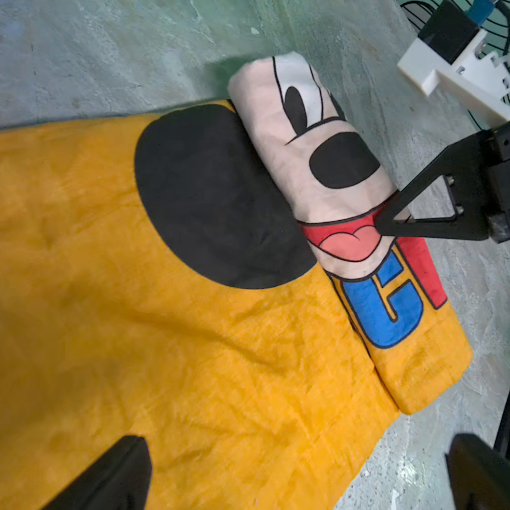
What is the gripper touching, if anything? The rolled part of the yellow cartoon-print cloth
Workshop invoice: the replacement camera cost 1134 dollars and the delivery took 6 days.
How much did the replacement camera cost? The replacement camera cost 1134 dollars.
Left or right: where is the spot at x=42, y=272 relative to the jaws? left
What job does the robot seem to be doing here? Folding or rolling up a cloth
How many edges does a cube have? A cube has 12 edges.
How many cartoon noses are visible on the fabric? One
